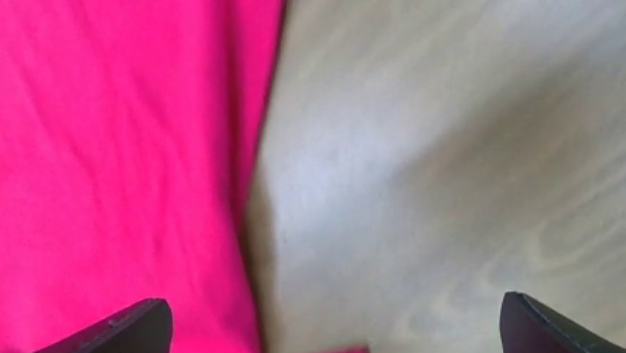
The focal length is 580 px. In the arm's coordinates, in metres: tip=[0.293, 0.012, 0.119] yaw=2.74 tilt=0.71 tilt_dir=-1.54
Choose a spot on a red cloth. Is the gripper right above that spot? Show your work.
Red cloth: at (79, 27)
Where the gripper would land: (420, 229)
Offset right in the image ≈ -0.157 m
Offset up in the image ≈ 0.085 m
Image right, in the arm's axes = (cos(yaw), sin(yaw)) = (cos(2.74), sin(2.74)) = (-0.920, 0.391)
Image up, in the arm's axes = (-sin(yaw), cos(yaw)) = (-0.391, -0.920)
Move = offset right × image right + offset up × image up = -0.157 × (-0.920, 0.391) + 0.085 × (-0.391, -0.920) = (0.111, -0.140) m
New position = tip + move = (0.293, 0.012) + (0.111, -0.140) = (0.404, -0.128) m
Distance to move = √(0.111² + (-0.140)²) = 0.179 m
Lined up (within 0.02 m)? 0.179 ≥ 0.02, so no
